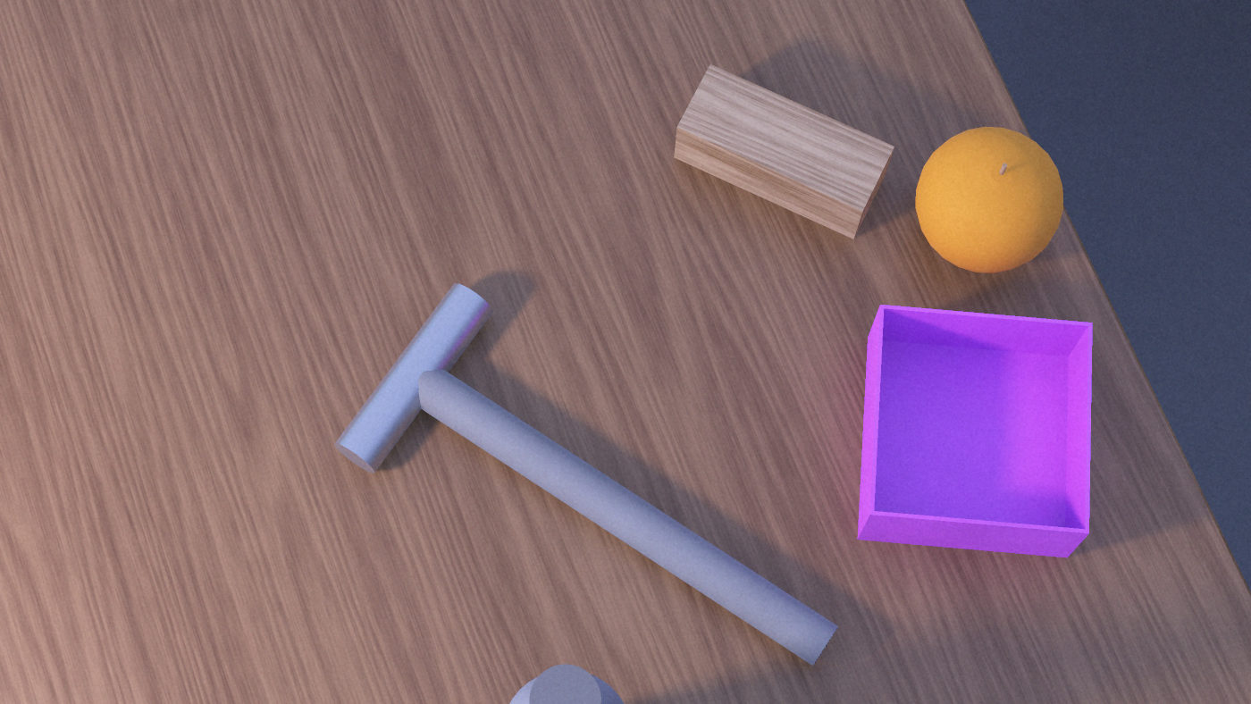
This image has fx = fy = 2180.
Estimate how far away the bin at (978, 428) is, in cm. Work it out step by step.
True span ≈ 12.5 cm
Edges: (969, 548), (988, 314)
Apparent span = √((988 − 969)² + (548 − 314)²) = 235 px
Distance = focal length × true span ÷ apparent span = 2180 × 12.5 ÷ 235 = 116.0 cm
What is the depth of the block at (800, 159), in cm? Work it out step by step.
True span ≈ 11.4 cm
Edges: (687, 108), (875, 193)
Apparent span = √((875 − 687)² + (193 − 108)²) = 206 px
Distance = focal length × true span ÷ apparent span = 2180 × 11.4 ÷ 206 = 120.6 cm
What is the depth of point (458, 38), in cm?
126.3
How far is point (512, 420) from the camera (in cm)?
116.5
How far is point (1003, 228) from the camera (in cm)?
116.2
